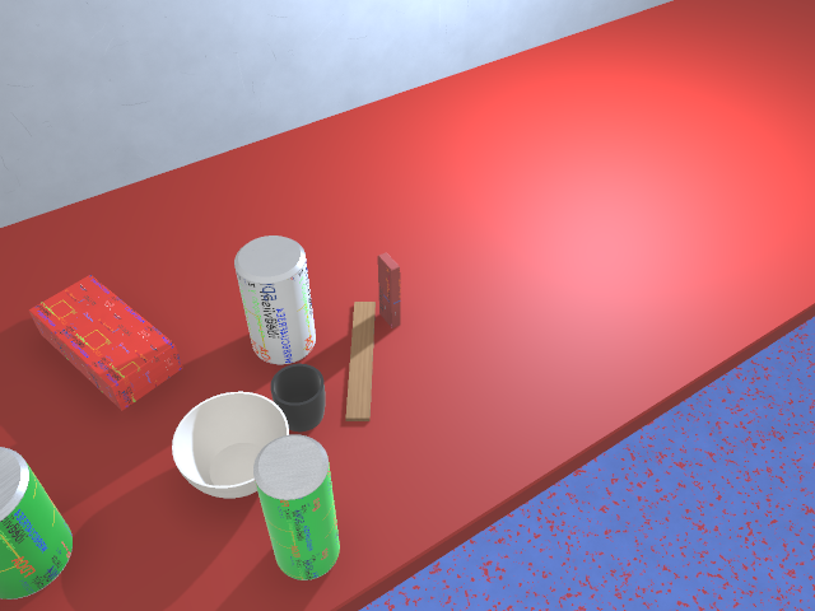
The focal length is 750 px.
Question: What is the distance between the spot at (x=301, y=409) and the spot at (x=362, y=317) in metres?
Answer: 0.16

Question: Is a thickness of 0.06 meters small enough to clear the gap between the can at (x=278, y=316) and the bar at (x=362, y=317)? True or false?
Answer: False.

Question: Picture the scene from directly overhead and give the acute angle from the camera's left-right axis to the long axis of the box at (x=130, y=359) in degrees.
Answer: 42

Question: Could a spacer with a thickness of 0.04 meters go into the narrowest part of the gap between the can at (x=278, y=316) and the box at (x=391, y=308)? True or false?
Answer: True.

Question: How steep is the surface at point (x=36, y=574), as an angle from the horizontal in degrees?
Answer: 90

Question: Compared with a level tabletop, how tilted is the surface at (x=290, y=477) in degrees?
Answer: 0

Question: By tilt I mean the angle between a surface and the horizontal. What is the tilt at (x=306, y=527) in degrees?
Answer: 90

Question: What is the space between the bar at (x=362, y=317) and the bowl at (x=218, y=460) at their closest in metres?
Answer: 0.07

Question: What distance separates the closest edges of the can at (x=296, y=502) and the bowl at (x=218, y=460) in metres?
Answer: 0.03

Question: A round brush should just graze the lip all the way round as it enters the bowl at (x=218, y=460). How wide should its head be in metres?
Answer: 0.09

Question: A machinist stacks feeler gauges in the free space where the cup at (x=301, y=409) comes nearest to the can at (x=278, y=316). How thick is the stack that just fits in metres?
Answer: 0.04

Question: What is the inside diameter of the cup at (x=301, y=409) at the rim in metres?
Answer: 0.04

